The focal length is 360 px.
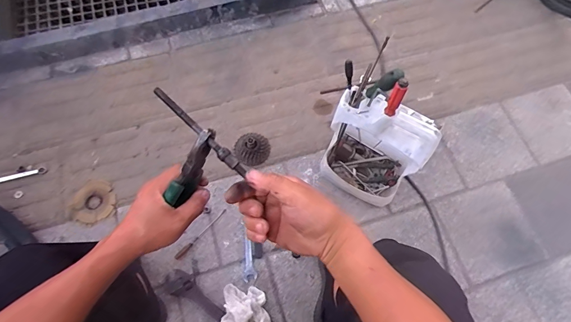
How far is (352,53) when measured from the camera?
125.9cm

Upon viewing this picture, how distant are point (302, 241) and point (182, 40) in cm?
100.7

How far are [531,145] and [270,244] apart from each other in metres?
0.859

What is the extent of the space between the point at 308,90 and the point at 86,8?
901 millimetres

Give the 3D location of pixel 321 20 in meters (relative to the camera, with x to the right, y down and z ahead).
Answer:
(0.129, -0.506, 1.309)

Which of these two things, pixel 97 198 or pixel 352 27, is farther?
pixel 352 27

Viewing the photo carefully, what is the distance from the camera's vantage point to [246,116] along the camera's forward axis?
1.152 m

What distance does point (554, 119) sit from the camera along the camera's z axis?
116.8cm

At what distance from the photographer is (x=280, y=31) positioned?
51.02 inches

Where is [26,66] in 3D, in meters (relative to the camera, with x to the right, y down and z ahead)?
(-0.849, -0.308, 1.189)

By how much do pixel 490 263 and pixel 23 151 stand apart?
1.369 m

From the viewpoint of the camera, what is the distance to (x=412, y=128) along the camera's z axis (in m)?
0.776

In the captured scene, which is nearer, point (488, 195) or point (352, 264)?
point (352, 264)

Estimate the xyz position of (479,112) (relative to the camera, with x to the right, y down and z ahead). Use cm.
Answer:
(63.5, -15.9, 118.8)

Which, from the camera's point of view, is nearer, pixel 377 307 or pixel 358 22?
pixel 377 307

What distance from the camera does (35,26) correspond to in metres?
1.310

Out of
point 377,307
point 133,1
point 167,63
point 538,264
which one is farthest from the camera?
point 133,1

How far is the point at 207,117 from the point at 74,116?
0.408 meters

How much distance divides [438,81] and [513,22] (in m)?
0.379

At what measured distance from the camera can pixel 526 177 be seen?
108.7 cm

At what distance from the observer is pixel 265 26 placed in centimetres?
129.4

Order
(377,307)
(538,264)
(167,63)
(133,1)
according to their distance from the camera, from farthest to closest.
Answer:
(133,1), (167,63), (538,264), (377,307)

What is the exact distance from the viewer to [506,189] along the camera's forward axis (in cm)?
108.1
